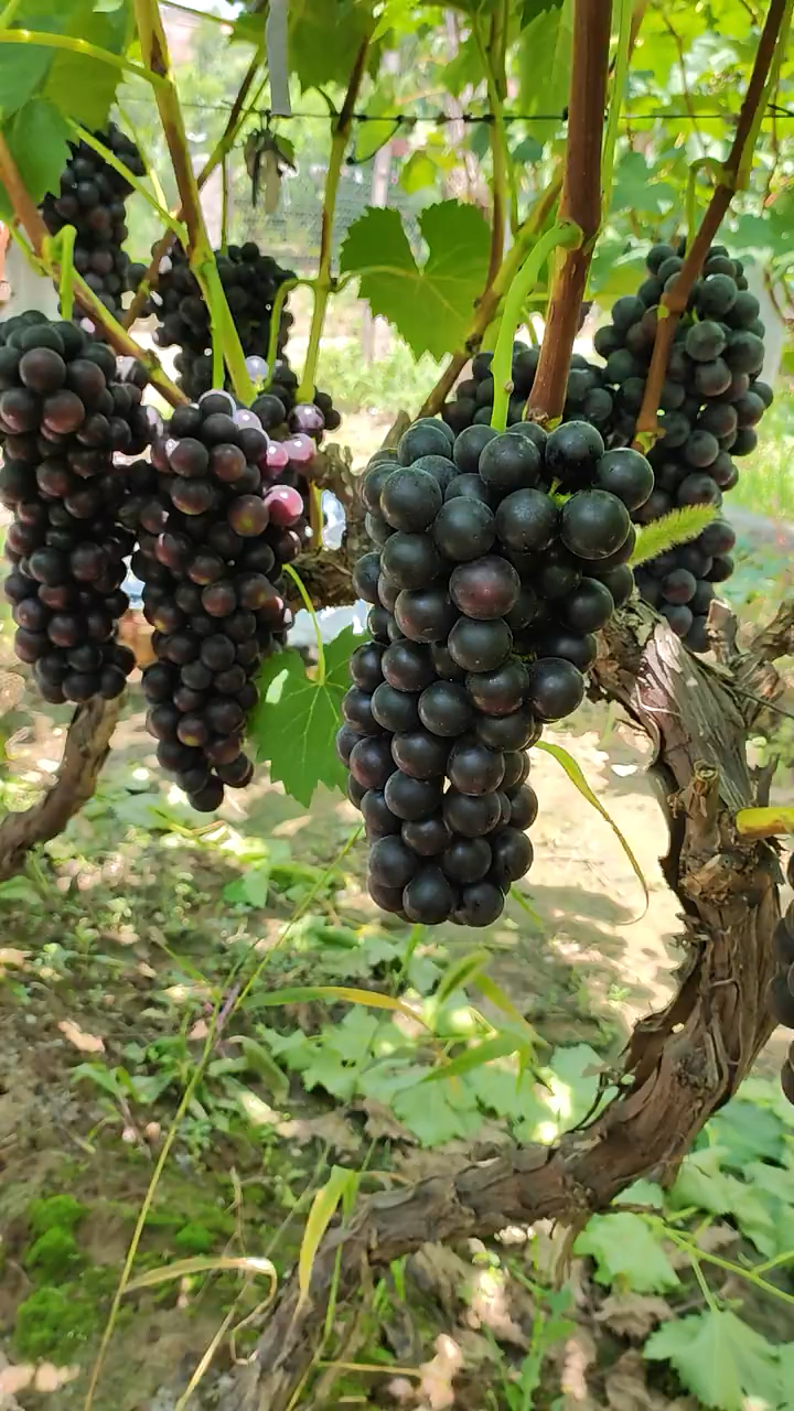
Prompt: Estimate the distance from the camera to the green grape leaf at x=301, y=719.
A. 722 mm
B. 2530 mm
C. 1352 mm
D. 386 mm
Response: A

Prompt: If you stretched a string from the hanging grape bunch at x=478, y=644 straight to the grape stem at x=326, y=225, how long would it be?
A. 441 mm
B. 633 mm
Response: A

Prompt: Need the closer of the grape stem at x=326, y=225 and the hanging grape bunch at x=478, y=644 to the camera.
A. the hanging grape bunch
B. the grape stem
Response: A

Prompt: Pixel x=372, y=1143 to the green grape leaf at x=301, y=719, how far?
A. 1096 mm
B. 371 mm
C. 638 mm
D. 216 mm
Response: B

